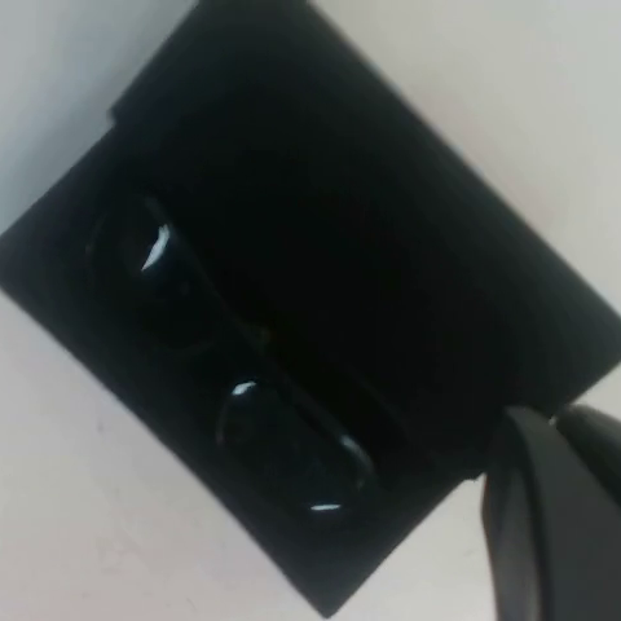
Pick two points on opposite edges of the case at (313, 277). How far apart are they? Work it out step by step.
Real size ~ 13.1 cm
Opposite edges: (155, 433), (447, 147)
Size in the image = sqrt((447 - 155)**2 + (433 - 147)**2) = 409 px
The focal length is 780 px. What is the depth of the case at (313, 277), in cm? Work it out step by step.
Distance = focal length * real size / size in the image = 780 * 13.1 / 409 = 25.0 cm
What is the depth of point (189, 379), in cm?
25.9
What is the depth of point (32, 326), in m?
0.292
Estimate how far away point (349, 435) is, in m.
0.256
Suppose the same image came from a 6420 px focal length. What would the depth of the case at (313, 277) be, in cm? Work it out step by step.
Distance = focal length * real size / size in the image = 6420 * 13.1 / 409 = 205.6 cm
